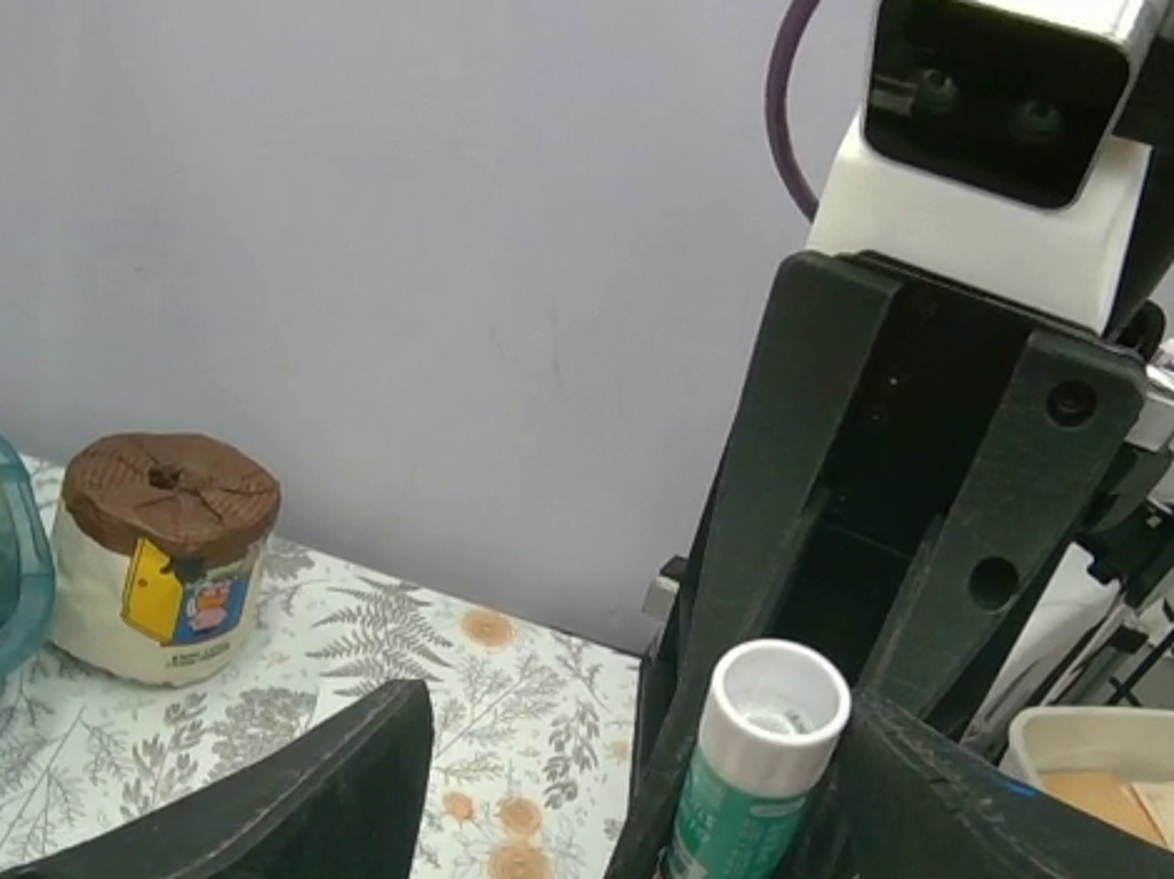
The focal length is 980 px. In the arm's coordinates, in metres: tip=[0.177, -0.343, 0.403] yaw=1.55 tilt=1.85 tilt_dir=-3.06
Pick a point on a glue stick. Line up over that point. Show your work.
Glue stick: pixel (773, 720)
Spot straight below the gripper: below the picture
Gap right in the picture ≈ 0.017 m
Gap up in the picture ≈ -0.009 m (measured parallel to the ground, though from here the point appears above the landing spot)
Picture right, in the arm's axes = (cos(yaw), sin(yaw)) = (cos(1.55), sin(1.55)) = (0.021, 1.000)
Picture up, in the arm's axes = (-sin(yaw), cos(yaw)) = (-1.000, 0.021)
Move = gap right × picture right + gap up × picture up = 0.017 × (0.021, 1.000) + (-0.009) × (-1.000, 0.021) = (0.009, 0.017) m
Goal = tip + move = (0.177, -0.343) + (0.009, 0.017) = (0.186, -0.326) m
Distance to move = √(0.009² + 0.017²) = 0.019 m
Lined up already (within 0.02 m)? 0.019 < 0.02, so yes
